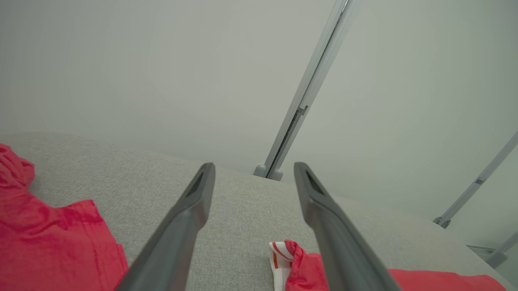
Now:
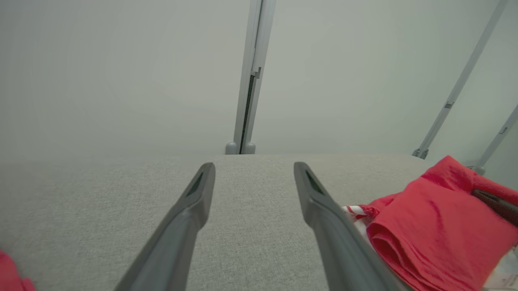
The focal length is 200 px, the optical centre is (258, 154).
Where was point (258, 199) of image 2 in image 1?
[294, 228]
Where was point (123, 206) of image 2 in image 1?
hidden
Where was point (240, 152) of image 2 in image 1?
[267, 175]
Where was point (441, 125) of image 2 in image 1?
[468, 200]
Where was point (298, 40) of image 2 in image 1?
[347, 90]
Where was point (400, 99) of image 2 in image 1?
[432, 164]
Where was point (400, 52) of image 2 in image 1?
[440, 121]
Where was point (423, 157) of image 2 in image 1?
[444, 226]
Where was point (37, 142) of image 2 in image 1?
[100, 122]
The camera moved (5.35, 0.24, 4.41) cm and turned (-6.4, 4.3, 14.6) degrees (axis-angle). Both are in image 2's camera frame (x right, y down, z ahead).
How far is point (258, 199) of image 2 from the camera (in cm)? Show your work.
In image 1: (294, 228)
Lens distortion: small
With the camera's turn undone = (294, 228) rotated by (6.4, -4.3, -14.6) degrees = (292, 194)
Shift in x = 292 - 258 = 34 px
Pixels from centre = 292 - 258 = 34 px
Depth = (focal length * move right - pixels from centre * move ahead) / shift = (200 * 5.35 - 34 * 4.41) / 34 = (1070 - 149.94) / 34 = 920.06 / 34 = 27.1 cm
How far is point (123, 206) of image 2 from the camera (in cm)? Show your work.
In image 1: hidden, so can't triangulate
Depth by eye: about 22.6 cm
